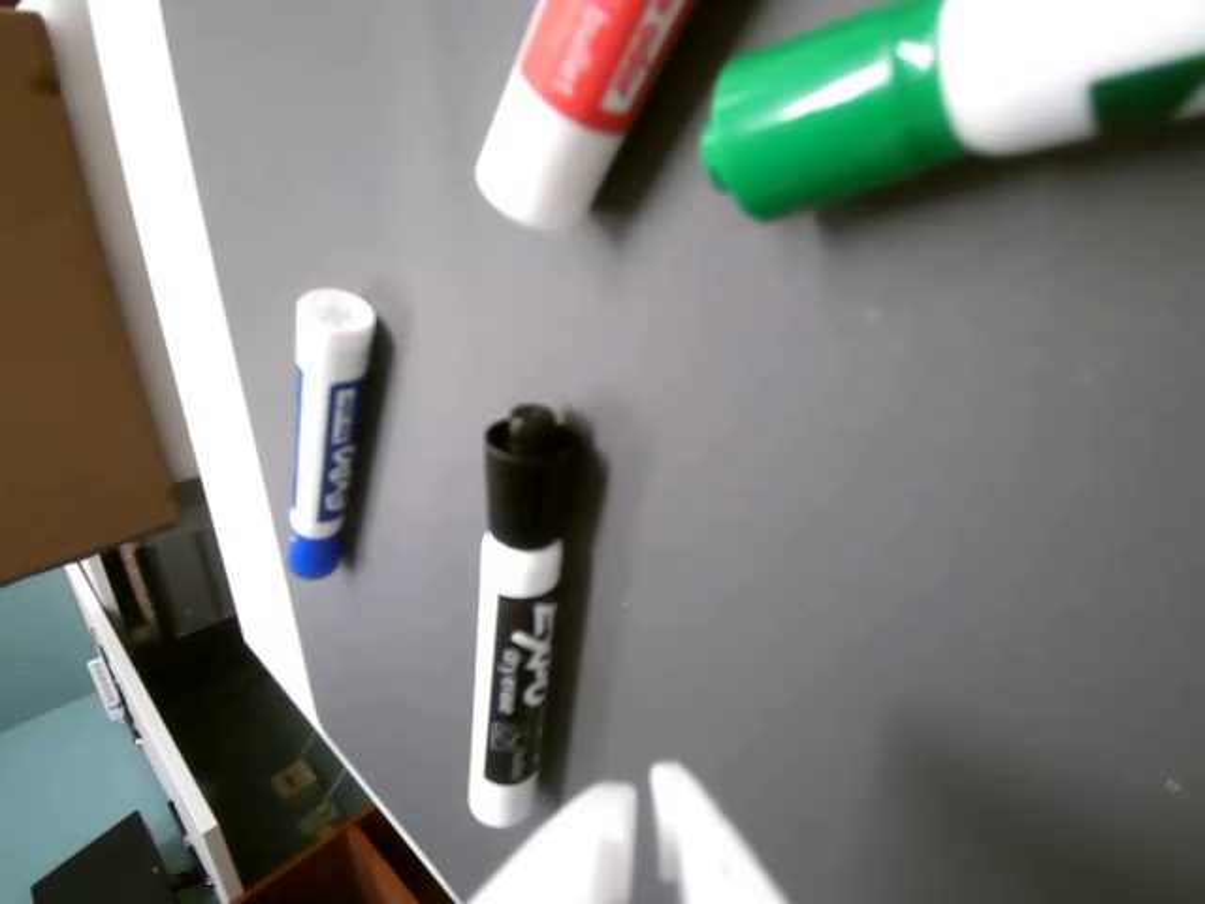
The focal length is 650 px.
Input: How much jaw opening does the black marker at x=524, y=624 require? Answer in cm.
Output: 1.7
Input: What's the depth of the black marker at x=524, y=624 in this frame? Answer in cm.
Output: 13.9
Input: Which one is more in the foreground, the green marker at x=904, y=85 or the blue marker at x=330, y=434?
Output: green marker
